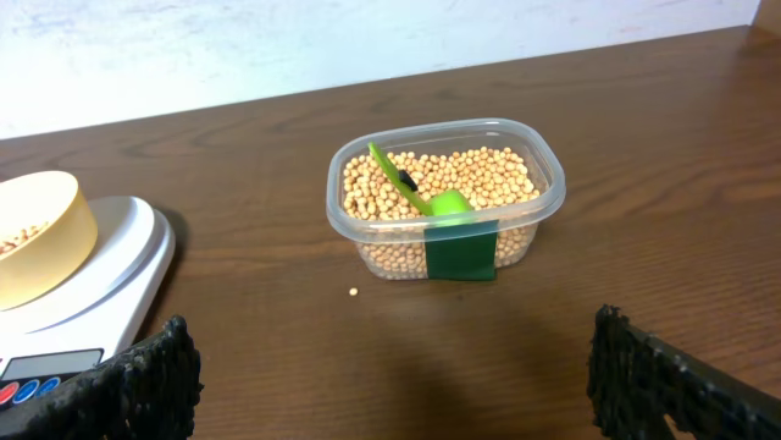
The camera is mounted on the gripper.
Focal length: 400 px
Only counting the approach direction, the scale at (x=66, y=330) is forward of the fingertip plane by 14.6 cm.
The forward distance from the fingertips along the tool axis to the yellow bowl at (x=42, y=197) is 22.8 cm.
The arm's lateral step to align the jaws with the scale is 22.7 cm to the left.
The lateral shift required before the jaws line up with the yellow bowl is 28.6 cm to the left.
